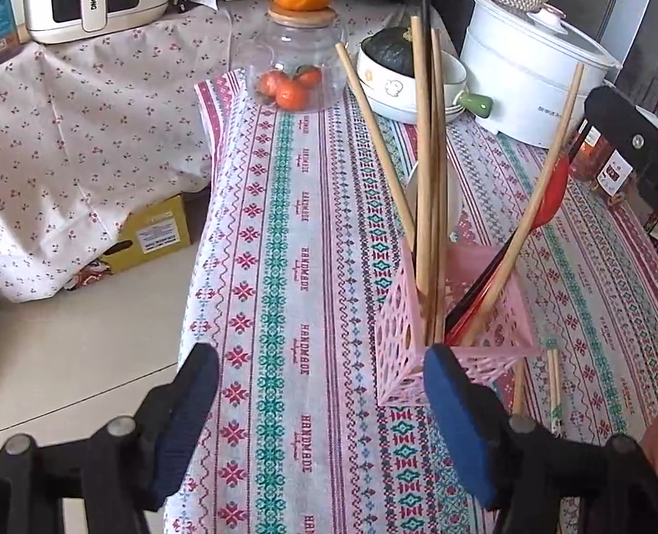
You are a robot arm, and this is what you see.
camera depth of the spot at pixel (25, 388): 473 mm
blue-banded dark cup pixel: not in this picture
